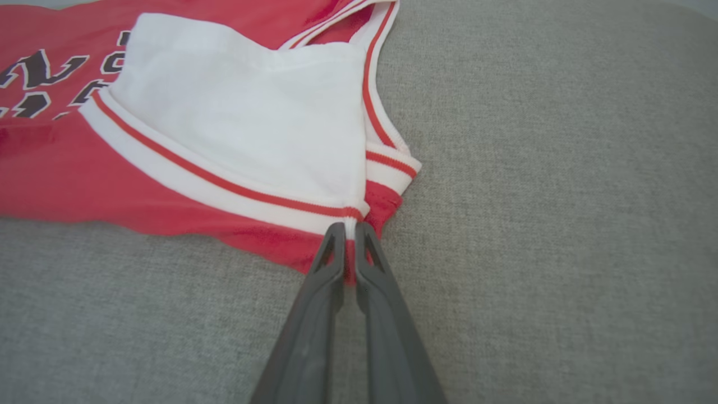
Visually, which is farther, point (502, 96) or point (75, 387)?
point (502, 96)

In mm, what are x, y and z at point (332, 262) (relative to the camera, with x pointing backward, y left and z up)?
(-81, 7, -18)

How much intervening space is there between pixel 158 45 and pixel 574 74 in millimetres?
234

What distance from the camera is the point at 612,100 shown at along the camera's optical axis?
0.469 feet

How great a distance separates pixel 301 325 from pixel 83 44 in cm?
26.3

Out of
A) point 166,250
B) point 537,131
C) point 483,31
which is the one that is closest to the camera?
point 166,250

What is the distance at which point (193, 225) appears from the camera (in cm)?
10.8

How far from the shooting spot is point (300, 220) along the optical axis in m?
0.106

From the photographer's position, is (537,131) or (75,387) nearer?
(75,387)

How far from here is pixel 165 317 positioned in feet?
0.322

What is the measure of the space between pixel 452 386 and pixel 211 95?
161 millimetres

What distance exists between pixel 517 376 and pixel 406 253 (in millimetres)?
52

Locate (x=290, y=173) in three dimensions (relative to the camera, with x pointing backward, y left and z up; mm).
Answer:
(-116, 28, 12)

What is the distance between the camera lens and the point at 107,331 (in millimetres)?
96

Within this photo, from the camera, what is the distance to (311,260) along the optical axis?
0.101 meters

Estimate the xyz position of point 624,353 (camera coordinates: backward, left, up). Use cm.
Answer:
(-8.6, -8.8, -5.0)

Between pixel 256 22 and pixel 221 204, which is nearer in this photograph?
pixel 221 204

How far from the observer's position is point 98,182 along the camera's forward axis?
11.8 cm

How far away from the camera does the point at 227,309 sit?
0.323 feet

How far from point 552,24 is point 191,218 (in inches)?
10.01

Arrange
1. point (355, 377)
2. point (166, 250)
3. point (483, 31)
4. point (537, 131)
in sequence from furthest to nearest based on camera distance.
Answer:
point (483, 31) → point (537, 131) → point (166, 250) → point (355, 377)

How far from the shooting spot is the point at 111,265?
0.107m

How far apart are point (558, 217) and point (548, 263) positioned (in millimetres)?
21
